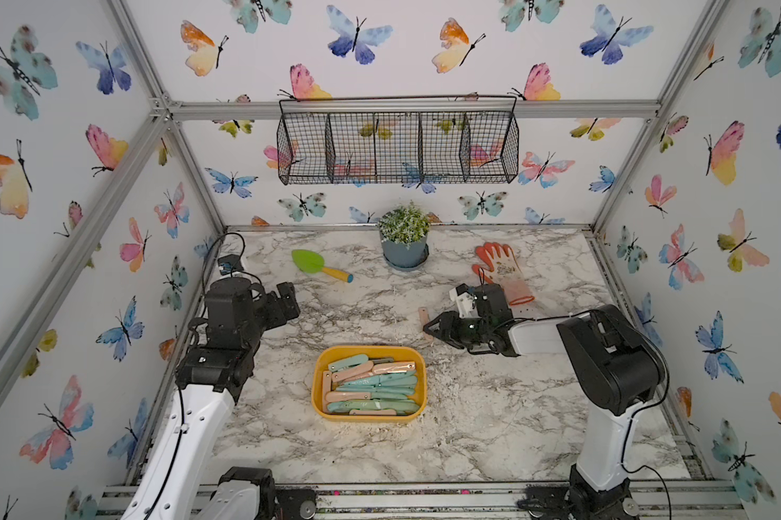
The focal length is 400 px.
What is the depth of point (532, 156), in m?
1.091
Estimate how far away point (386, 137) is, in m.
0.991
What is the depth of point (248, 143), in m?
1.032
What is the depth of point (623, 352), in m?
0.552
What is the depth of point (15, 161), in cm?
62.1
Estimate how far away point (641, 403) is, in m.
0.552
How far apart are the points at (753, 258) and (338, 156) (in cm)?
89.8
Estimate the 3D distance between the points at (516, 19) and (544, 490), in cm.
95.2
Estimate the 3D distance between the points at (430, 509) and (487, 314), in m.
0.396
